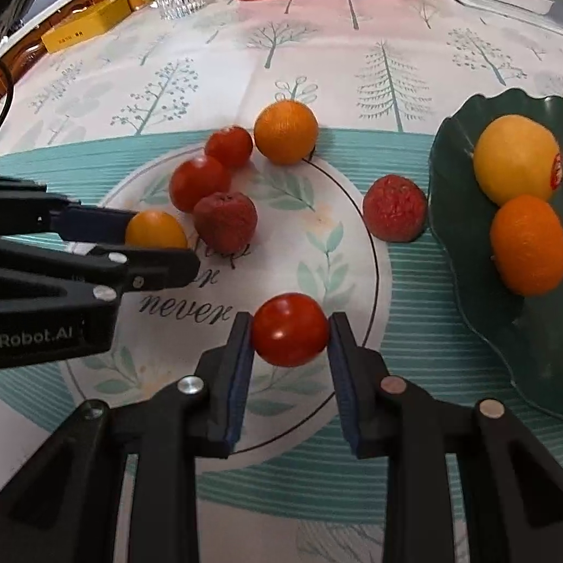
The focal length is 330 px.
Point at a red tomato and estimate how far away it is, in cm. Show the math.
Position in the image: (290, 328)
Edge pixels: (252, 329), (328, 329)
Span in pixels = 328 - 252 = 76 px
Real span ≈ 2.6 cm
Depth = focal length * real span / span in pixels = 330 * 2.6 / 76 = 11.3 cm
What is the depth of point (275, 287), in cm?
16.5
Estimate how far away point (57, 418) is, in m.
0.133
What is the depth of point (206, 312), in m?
0.162
